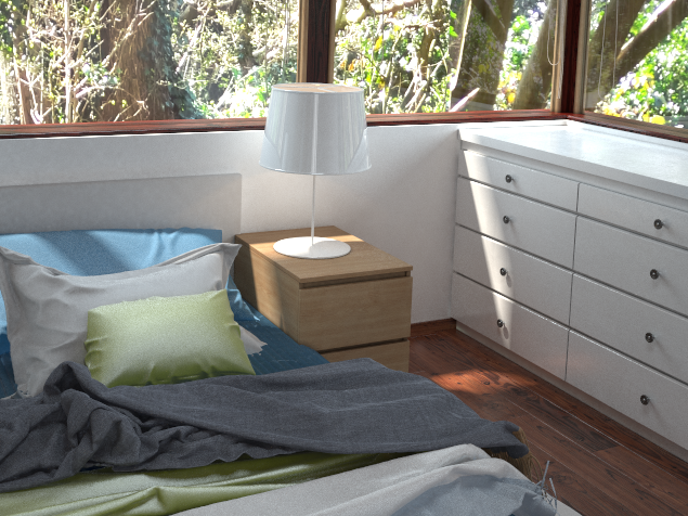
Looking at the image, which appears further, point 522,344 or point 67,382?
point 522,344

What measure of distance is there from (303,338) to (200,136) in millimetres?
873

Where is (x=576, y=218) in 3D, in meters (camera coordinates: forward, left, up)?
(3.42, -0.83, 0.14)

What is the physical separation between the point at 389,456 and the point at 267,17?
1943 millimetres

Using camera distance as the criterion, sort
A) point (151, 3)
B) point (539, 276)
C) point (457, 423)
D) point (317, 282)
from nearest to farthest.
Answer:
1. point (457, 423)
2. point (317, 282)
3. point (151, 3)
4. point (539, 276)

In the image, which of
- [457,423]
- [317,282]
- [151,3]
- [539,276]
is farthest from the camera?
[539,276]

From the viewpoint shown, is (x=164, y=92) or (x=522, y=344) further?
(x=522, y=344)

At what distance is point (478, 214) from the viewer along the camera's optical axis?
3.95 meters

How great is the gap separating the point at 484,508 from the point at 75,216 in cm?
182

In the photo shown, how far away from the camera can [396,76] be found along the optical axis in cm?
396

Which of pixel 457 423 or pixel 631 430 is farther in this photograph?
pixel 631 430

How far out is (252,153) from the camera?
11.8ft

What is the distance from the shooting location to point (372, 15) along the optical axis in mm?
3836

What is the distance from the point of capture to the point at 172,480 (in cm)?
216

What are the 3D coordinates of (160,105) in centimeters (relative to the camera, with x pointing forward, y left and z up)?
(353, 69, 57)

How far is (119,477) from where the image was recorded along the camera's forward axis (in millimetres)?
2136

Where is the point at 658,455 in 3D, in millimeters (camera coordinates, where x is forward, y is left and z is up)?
(3192, -1007, -621)

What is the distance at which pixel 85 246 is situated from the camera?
3.18 m

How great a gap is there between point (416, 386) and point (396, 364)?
856 mm

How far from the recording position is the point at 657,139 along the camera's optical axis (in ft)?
12.5

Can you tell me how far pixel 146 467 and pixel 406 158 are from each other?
2093 mm

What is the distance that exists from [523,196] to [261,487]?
1.92 m

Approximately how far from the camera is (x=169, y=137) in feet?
11.3
